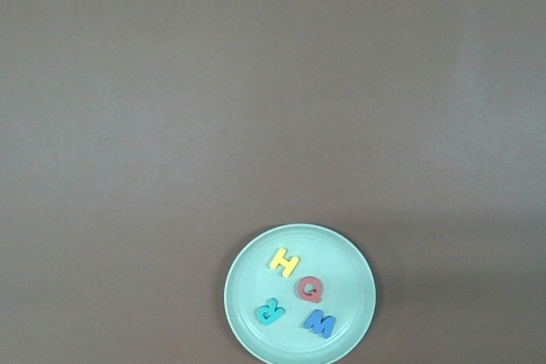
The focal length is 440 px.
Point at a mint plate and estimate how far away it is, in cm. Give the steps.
Position in the image: (346, 266)
Edges: (224, 296), (375, 296)
Apparent span = 375 − 224 = 151 px
Real span ≈ 19.9 cm
Distance = focal length × real span ÷ apparent span = 440 × 19.9 ÷ 151 = 58.0 cm
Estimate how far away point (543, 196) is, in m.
0.581
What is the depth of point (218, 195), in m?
0.580
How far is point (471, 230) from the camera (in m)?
0.588
